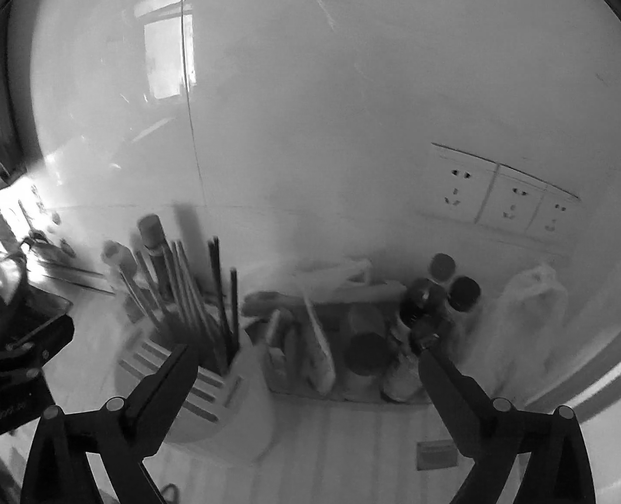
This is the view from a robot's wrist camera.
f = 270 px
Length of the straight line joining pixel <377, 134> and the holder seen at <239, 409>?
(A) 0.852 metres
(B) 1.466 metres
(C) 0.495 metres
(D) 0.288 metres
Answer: (D) 0.288 metres
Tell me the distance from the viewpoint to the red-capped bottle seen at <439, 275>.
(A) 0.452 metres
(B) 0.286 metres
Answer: (B) 0.286 metres
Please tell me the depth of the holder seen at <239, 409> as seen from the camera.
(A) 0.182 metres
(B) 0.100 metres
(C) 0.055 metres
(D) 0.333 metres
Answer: (A) 0.182 metres
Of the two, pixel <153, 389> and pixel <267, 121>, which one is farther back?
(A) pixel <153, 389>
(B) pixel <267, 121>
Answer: (B) pixel <267, 121>
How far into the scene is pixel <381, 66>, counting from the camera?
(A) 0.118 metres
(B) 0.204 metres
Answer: (B) 0.204 metres
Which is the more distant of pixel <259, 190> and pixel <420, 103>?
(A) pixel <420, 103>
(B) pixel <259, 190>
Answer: (B) pixel <259, 190>
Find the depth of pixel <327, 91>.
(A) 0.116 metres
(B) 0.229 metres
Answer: (B) 0.229 metres
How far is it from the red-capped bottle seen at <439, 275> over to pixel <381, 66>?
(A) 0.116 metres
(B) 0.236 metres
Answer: (B) 0.236 metres
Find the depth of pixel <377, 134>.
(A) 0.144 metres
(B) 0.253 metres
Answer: (B) 0.253 metres
